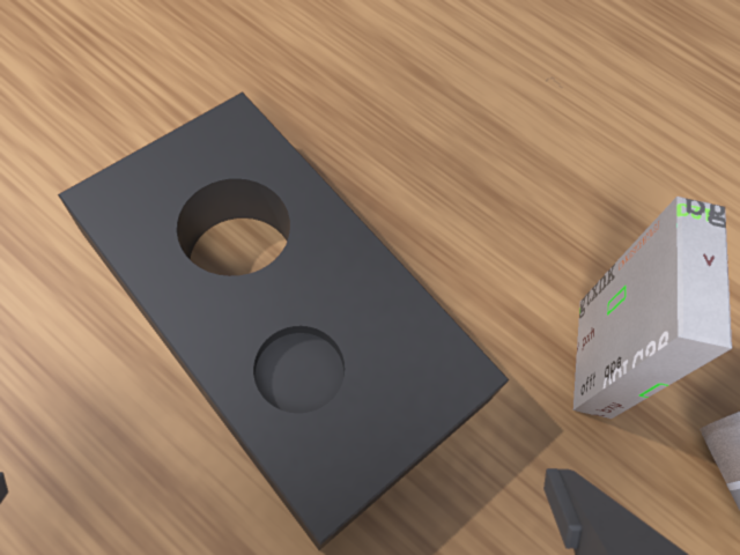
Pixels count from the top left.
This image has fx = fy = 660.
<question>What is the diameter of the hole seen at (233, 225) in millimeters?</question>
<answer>31 millimetres</answer>
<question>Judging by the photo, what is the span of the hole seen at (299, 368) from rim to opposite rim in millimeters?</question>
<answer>23 millimetres</answer>
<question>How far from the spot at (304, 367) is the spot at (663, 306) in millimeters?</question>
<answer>89 millimetres</answer>
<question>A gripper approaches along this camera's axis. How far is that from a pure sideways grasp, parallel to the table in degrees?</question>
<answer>64°</answer>
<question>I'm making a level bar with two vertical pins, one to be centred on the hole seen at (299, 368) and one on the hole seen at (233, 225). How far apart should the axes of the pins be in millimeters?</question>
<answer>46 millimetres</answer>
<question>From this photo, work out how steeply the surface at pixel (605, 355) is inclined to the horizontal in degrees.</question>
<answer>90°</answer>
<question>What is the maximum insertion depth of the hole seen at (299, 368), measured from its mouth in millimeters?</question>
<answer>5 millimetres</answer>
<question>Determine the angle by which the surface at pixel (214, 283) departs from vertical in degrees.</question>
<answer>90°</answer>
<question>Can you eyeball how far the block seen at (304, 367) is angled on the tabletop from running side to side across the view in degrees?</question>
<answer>50°</answer>
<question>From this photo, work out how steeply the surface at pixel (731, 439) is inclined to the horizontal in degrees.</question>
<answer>82°</answer>
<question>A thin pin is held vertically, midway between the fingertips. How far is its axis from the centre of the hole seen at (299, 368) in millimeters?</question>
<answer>34 millimetres</answer>
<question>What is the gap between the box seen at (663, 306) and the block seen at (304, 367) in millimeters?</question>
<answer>25 millimetres</answer>
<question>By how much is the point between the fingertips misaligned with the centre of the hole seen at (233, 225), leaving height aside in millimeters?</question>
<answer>77 millimetres</answer>
